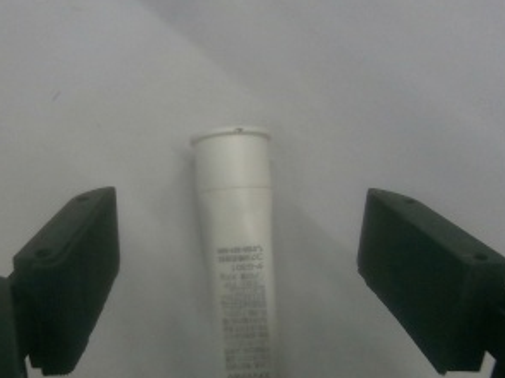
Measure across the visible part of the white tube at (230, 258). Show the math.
Physical span ≈ 1.9 cm
Edges: (208, 260), (273, 257)
Span in pixels = √((273 − 208)² + (260 − 257)²) = 65 px
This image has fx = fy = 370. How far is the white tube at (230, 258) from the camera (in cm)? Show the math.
Distance = focal length × physical span / span in pixels = 370 × 1.9 / 65 = 10.8 cm
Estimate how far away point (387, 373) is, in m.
0.12
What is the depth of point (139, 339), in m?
0.13
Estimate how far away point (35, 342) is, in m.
0.07
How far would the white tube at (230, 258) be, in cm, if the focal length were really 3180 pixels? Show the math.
Distance = focal length × physical span / span in pixels = 3180 × 1.9 / 65 = 93.0 cm
